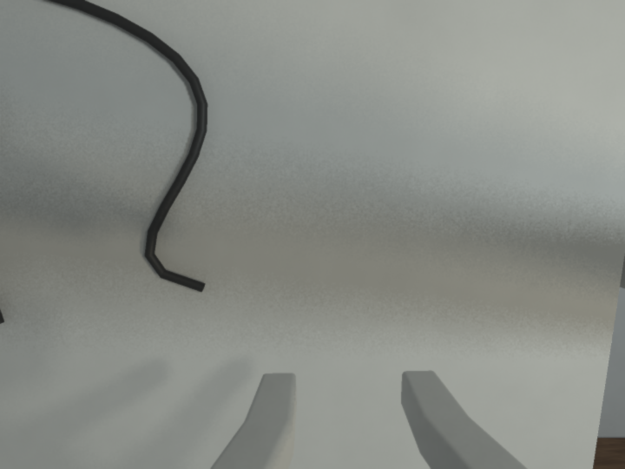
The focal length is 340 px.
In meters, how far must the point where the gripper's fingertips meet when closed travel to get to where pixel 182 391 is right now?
0.158

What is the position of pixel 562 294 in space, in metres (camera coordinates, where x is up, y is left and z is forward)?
(-0.035, -0.146, 0.201)

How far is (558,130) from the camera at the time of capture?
18.5cm

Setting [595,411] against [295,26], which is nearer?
[295,26]

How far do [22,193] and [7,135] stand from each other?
0.104ft

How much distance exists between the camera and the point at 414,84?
18.2 centimetres

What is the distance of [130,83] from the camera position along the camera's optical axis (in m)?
0.185

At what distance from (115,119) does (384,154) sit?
0.148 m

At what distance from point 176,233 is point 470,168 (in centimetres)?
17.0

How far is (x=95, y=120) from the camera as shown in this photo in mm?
188

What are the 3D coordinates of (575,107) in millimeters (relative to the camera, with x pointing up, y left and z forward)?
(67, -139, 183)

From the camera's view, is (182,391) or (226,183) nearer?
(226,183)

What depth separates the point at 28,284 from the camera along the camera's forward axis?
8.13 inches

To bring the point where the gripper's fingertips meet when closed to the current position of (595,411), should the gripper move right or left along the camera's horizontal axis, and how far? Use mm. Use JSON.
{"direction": "right", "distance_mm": 165}

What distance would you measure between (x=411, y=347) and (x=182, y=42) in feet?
0.703

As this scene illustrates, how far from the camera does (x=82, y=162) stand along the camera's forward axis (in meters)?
0.193

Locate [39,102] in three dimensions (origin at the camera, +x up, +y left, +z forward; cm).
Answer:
(7.2, 14.8, 18.7)

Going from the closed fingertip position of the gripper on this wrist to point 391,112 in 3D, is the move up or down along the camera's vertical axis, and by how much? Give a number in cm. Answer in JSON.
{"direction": "up", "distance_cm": 11.1}

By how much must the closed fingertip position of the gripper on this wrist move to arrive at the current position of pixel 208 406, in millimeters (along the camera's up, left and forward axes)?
(-64, 77, 119)

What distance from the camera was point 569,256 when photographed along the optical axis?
197mm

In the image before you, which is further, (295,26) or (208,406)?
(208,406)

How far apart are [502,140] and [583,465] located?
0.705 ft

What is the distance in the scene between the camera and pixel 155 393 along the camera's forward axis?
8.58 inches

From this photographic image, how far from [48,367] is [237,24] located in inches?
9.19

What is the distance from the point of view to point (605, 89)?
0.593ft
